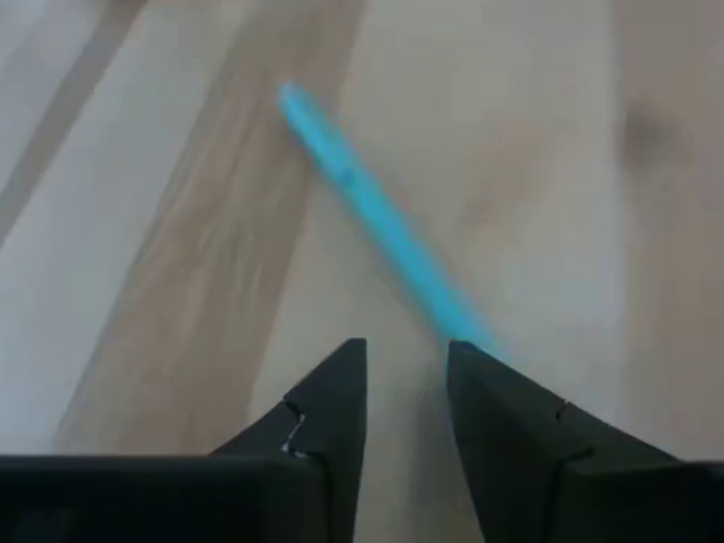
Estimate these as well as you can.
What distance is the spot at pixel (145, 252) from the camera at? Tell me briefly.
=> Depth: 141mm.
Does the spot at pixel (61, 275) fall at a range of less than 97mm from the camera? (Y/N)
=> N
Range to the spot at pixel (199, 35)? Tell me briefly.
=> 185mm from the camera.
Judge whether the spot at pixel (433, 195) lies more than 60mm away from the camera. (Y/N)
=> Y
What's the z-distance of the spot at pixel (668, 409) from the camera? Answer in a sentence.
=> The depth is 110mm.
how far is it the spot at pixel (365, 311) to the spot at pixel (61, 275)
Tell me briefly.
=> Around 90mm, point to point.
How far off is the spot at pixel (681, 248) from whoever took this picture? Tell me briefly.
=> Approximately 128mm.
